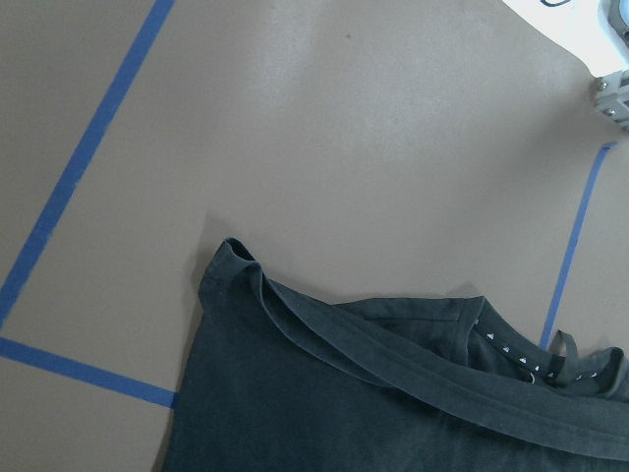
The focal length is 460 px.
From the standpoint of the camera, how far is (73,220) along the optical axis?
270 mm

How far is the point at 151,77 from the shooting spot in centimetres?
29.0

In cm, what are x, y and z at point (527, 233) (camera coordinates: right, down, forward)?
(18.9, -0.5, 40.7)

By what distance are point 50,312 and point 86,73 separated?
0.144 meters

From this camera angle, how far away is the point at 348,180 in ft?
1.118

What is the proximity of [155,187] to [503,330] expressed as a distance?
30.0cm

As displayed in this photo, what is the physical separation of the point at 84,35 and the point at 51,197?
0.328 ft

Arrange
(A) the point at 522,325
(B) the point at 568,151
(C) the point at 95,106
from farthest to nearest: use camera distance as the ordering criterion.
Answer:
(B) the point at 568,151 > (A) the point at 522,325 > (C) the point at 95,106

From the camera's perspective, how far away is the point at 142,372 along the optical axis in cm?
28.2

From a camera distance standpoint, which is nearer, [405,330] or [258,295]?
[258,295]

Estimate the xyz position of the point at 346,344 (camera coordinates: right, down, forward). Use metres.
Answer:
(0.022, 0.075, 0.323)

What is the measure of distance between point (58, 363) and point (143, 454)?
0.076 m

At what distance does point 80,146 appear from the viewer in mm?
273

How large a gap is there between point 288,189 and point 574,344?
30.0cm

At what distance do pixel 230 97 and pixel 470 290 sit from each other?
0.243 m

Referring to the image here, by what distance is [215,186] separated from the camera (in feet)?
0.994

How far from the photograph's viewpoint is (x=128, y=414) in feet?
0.912

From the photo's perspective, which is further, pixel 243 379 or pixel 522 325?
pixel 522 325

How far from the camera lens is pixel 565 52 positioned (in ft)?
1.414

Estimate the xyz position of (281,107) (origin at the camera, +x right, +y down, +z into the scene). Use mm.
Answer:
(-24, -92, 323)

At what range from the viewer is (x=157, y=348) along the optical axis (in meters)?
0.286

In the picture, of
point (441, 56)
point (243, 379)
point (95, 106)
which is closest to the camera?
point (95, 106)

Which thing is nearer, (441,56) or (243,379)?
(243,379)
